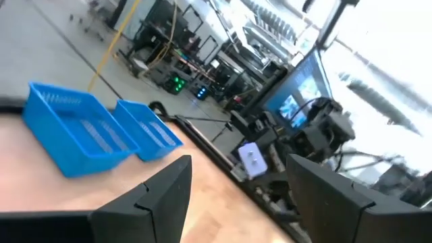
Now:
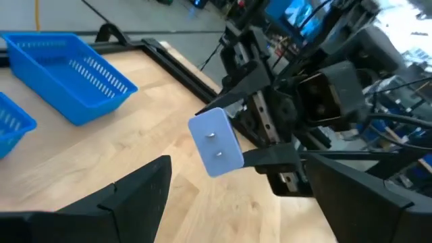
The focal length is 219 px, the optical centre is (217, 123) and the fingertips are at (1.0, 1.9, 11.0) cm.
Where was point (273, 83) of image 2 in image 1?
[280, 136]
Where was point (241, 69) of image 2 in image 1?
[260, 132]
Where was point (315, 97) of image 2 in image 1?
[302, 144]
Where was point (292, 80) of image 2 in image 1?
[289, 137]
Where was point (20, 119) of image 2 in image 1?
[130, 145]
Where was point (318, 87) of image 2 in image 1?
[302, 139]
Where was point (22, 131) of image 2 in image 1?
[130, 152]
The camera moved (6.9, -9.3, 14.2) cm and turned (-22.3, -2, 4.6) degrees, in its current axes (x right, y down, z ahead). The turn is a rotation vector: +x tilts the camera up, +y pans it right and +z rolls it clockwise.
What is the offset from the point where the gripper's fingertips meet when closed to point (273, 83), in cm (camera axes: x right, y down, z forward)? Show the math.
Same point in image 1: (280, 136)
Lens distortion: small
Corrected for the turn = (280, 136) rotated by (22.3, 2, -4.6) degrees = (290, 42)
Shift in y = 42 − 83 = -41 px
Pixels from centre = 42 − 123 = -81 px
Depth = (focal length × move down − pixels from centre × move ahead) ÷ shift = (219 × (-9.3) − (-81) × 14.2) ÷ (-41) = (-2036.7 − (-1150.2)) ÷ (-41) = -886.5 ÷ (-41) = 21.6 cm
Right of the camera = (x − centre x) × depth ÷ focal length = (273 − 217) × 21.6 ÷ 219 = 5.5 cm
Down from the camera = (y − centre y) × depth ÷ focal length = (83 − 123) × 21.6 ÷ 219 = -3.9 cm
From the fingertips = (right, down, depth) − fingertips = (5.5, -3.9, 21.6) − (1.0, 1.9, 11.0) = (4.5, -5.8, 10.6) cm
Between the fingers? no
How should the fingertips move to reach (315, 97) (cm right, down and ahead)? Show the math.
Same point in image 1: (302, 144)
Lens distortion: small
Corrected for the turn = (302, 144) rotated by (22.3, 2, -4.6) degrees = (313, 49)
Shift in y = 49 − 97 = -48 px
Pixels from centre = 49 − 123 = -74 px
Depth = (focal length × move down − pixels from centre × move ahead) ÷ shift = (219 × (-9.3) − (-74) × 14.2) ÷ (-48) = (-2036.7 − (-1050.8)) ÷ (-48) = -985.9 ÷ (-48) = 20.5 cm
Right of the camera = (x − centre x) × depth ÷ focal length = (315 − 217) × 20.5 ÷ 219 = 9.2 cm
Down from the camera = (y − centre y) × depth ÷ focal length = (97 − 123) × 20.5 ÷ 219 = -2.4 cm
From the fingertips = (right, down, depth) − fingertips = (9.2, -2.4, 20.5) − (1.0, 1.9, 11.0) = (8.2, -4.3, 9.5) cm
Between the fingers? no
